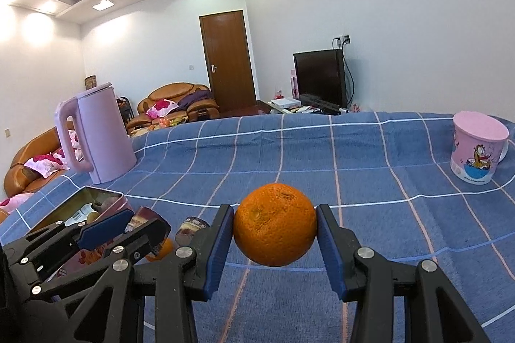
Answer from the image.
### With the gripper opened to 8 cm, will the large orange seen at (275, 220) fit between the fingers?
yes

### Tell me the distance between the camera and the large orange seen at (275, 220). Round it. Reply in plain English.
The depth is 10 cm.

